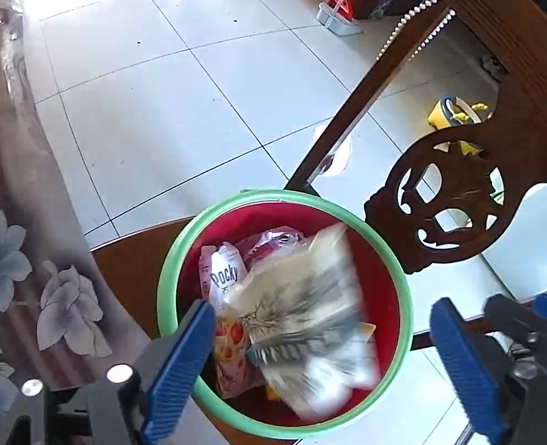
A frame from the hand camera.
Operator: Give me the range from the camera to point [398, 210].
Robot: 0.457 m
Operator: Which has the larger depth value, point [70, 5] or point [487, 174]?
Robot: point [70, 5]
Operator: Point [98, 12] or point [171, 185], farther from camera?
Robot: point [98, 12]
Operator: Kindly provide the distance between point [70, 5] and point [487, 174].
Robot: 1.948 m
Operator: Tell me how far it is between point [221, 79] and point [398, 210].
Robot: 1.108 m
Operator: what depth is point [221, 79] at
Robot: 1.314 m
Operator: How far does the camera sit from point [423, 417]?
Robot: 0.963 m
